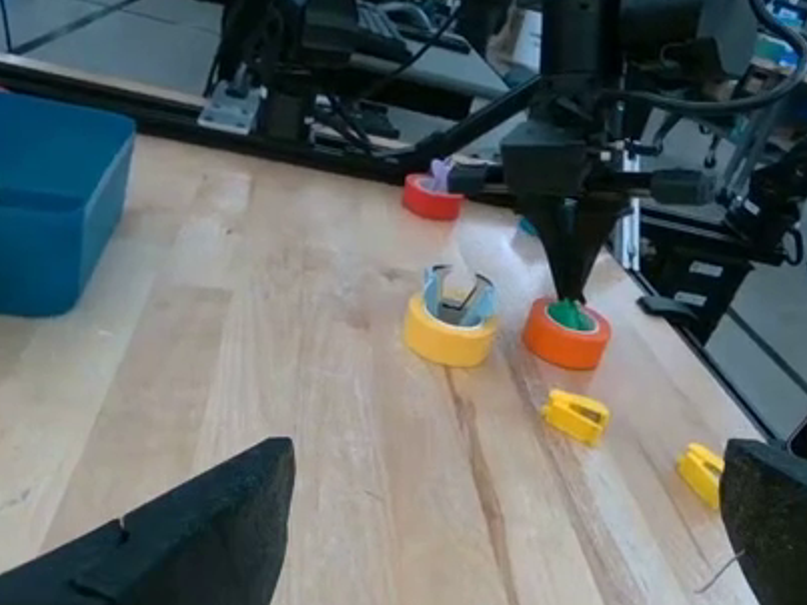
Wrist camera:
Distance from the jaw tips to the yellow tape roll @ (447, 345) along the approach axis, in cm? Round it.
30 centimeters

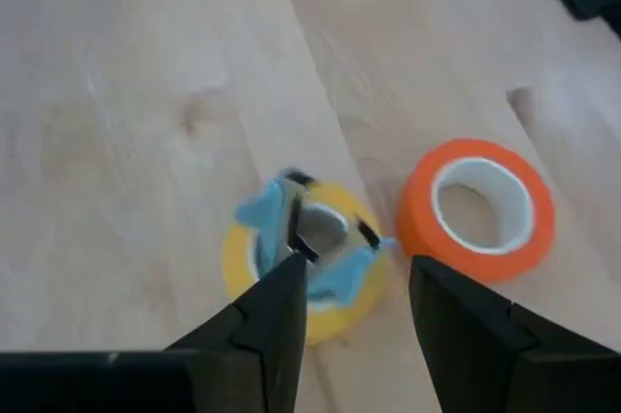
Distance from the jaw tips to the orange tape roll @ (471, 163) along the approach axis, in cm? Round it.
7 centimeters

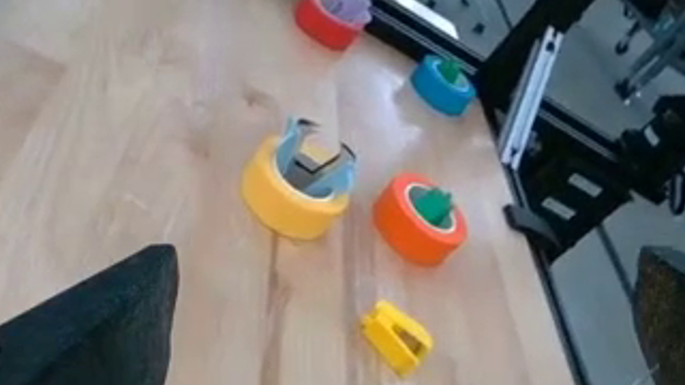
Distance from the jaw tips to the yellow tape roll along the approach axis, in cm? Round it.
26 centimeters

